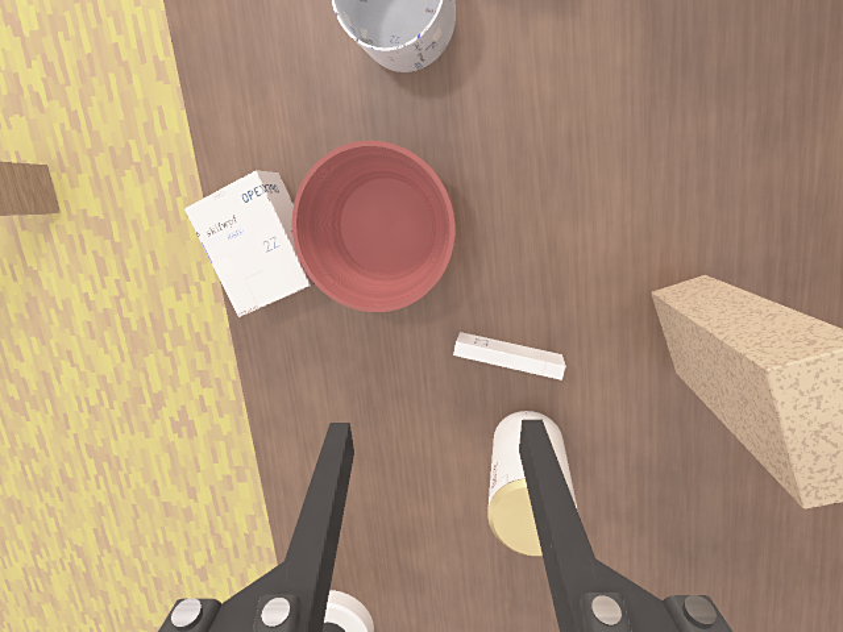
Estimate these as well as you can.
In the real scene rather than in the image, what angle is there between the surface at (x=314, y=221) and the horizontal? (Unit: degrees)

64

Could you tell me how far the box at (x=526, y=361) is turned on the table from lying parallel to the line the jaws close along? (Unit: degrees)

11

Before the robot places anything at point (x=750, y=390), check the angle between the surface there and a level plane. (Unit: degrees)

90

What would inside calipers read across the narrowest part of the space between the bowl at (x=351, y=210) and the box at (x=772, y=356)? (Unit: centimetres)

17.1

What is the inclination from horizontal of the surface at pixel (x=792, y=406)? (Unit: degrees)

0

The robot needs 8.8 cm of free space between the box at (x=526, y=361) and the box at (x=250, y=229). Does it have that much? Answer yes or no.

yes

